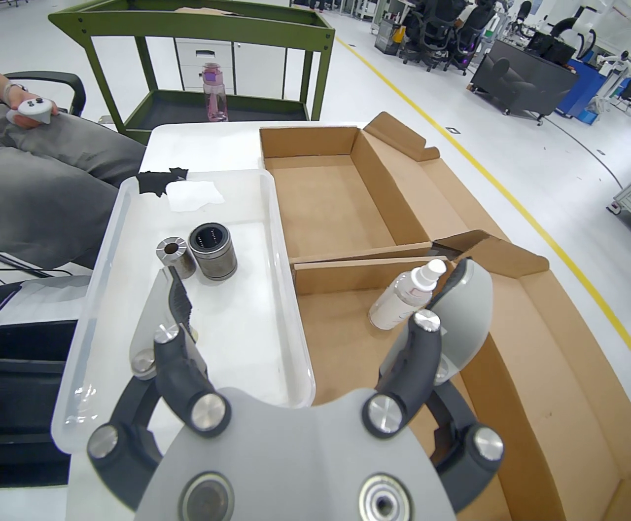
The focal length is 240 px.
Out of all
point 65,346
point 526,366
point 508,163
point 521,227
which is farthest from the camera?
point 508,163

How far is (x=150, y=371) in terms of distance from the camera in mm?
80

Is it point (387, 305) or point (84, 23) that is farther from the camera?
point (84, 23)

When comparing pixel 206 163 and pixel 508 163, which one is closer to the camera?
pixel 206 163

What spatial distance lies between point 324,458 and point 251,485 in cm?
1.6

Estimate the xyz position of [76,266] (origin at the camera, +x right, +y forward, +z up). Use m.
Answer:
(-0.588, 0.583, -0.034)

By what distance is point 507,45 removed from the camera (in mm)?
2561

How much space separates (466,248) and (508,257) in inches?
3.14

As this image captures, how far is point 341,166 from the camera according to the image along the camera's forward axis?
1.704ft

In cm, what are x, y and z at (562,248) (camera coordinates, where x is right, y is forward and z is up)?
(168.8, 141.8, 3.0)

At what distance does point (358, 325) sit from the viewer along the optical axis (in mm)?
321

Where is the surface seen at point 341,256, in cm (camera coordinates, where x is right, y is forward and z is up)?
(4.5, 30.6, -0.5)

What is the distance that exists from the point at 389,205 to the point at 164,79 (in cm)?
281.5

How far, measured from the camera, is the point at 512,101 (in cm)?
268.2

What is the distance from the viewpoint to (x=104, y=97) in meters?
0.664

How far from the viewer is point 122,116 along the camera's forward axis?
175.5cm

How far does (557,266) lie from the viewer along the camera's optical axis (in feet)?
4.295

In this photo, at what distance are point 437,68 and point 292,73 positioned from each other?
272.6 cm

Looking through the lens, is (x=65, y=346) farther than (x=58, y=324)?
Yes

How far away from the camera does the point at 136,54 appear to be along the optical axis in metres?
2.563

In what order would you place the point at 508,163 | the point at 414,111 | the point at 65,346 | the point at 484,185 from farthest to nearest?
the point at 414,111
the point at 508,163
the point at 484,185
the point at 65,346

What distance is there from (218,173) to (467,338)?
33.5 cm

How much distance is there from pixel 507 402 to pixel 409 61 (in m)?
4.915
